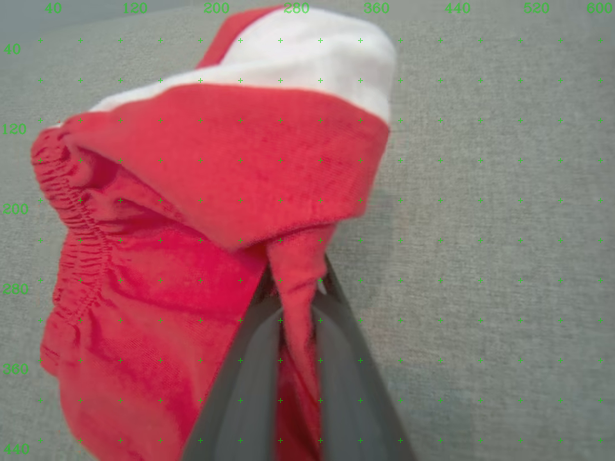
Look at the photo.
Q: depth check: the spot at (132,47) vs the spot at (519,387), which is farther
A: Looks like the spot at (132,47).
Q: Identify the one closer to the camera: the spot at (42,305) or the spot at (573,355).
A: The spot at (573,355) is in front.
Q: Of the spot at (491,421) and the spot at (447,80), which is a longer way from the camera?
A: The spot at (447,80) is farther.
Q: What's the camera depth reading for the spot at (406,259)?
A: Around 148 mm.
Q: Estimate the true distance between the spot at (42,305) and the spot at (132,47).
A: Approximately 220 mm.
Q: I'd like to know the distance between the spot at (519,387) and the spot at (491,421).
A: Around 17 mm, point to point.
